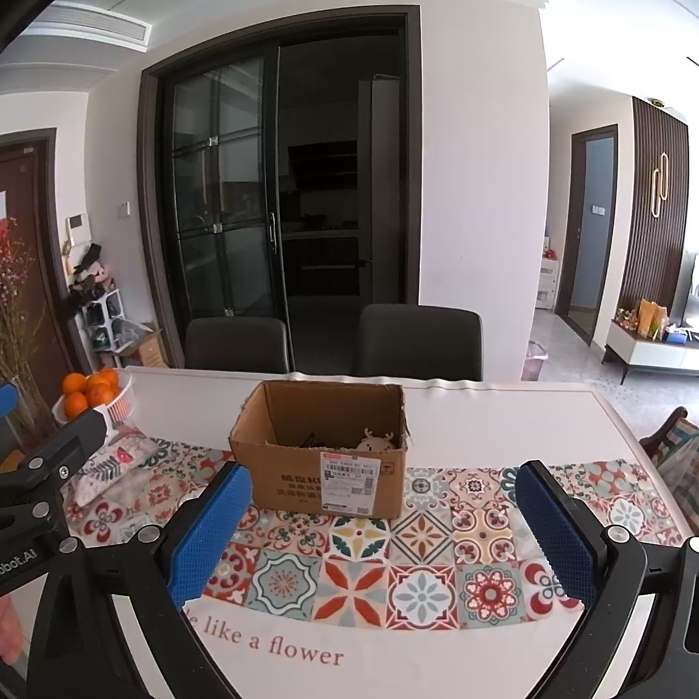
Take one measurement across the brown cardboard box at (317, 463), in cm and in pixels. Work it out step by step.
Real size ≈ 20.6 cm
Edges: (315, 513), (321, 381)
Size in pixels = √((321 − 315)² + (513 − 381)²) = 132 px
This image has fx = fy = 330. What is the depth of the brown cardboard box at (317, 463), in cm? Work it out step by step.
Distance = focal length × real size ÷ size in pixels = 330 × 20.6 ÷ 132 = 51.5 cm
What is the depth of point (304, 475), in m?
0.421
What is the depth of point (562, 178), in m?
2.826
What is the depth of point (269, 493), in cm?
45.2
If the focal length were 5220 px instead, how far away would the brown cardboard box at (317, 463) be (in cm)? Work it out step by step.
Distance = focal length × real size ÷ size in pixels = 5220 × 20.6 ÷ 132 = 814.6 cm
